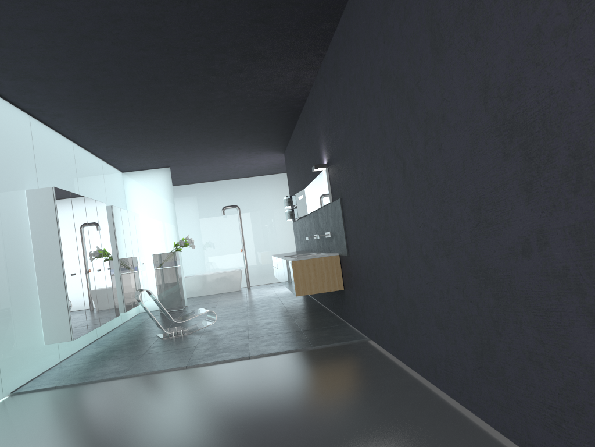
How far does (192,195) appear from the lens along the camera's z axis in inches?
698

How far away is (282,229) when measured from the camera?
59.1 ft

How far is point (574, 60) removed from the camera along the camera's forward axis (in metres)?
2.08

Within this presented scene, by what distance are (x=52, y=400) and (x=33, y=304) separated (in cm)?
195

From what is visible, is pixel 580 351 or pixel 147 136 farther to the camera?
pixel 147 136

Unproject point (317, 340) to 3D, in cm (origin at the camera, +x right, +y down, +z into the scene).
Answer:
(27, 141, 687)

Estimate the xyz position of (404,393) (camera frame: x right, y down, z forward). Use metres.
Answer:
(0.88, 1.31, 4.27)

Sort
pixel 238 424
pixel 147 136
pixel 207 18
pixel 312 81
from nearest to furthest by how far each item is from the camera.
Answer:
pixel 238 424 < pixel 207 18 < pixel 312 81 < pixel 147 136

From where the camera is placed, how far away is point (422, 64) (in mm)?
3653

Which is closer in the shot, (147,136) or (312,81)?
(312,81)

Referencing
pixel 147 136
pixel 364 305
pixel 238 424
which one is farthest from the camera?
pixel 147 136

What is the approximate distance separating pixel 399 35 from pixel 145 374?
4.76m

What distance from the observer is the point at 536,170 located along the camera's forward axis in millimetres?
2446

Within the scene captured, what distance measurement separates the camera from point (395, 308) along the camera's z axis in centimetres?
514

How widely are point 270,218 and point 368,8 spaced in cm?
1343

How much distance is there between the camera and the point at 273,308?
1087cm

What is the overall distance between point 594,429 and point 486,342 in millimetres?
983

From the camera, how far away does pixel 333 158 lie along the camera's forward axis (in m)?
7.35

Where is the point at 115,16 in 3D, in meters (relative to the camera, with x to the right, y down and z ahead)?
(-1.80, -2.16, 5.10)

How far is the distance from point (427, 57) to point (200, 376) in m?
4.11

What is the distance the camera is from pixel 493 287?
9.95 ft

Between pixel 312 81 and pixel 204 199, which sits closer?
pixel 312 81

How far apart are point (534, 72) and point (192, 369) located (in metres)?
5.08
